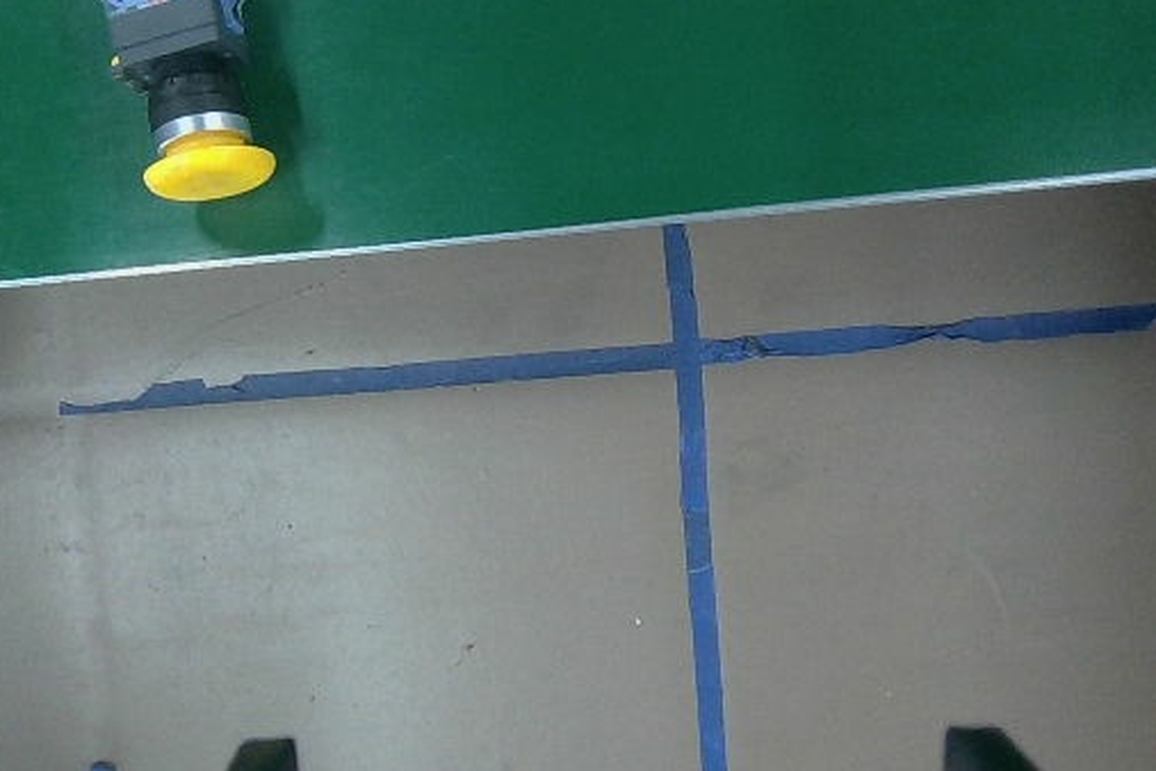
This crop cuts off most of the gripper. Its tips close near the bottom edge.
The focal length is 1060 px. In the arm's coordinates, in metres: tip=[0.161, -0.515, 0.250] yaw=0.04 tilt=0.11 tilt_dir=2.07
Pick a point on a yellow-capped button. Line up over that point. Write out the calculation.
Yellow-capped button: pixel (204, 167)
Spot straight below the gripper: (604, 518)
Gap right in the picture ≈ -0.116 m
Gap up in the picture ≈ 0.121 m
Picture right, in the arm's axes = (cos(yaw), sin(yaw)) = (cos(0.04), sin(0.04)) = (0.999, 0.040)
Picture up, in the arm's axes = (-sin(yaw), cos(yaw)) = (-0.040, 0.999)
Move = gap right × picture right + gap up × picture up = -0.116 × (0.999, 0.040) + 0.121 × (-0.040, 0.999) = (-0.121, 0.116) m
Target = tip + move = (0.161, -0.515) + (-0.121, 0.116) = (0.040, -0.399) m
Distance to move = √((-0.121)² + 0.116²) = 0.168 m
Already lined up (within 0.02 m)? 0.168 ≥ 0.02, so no
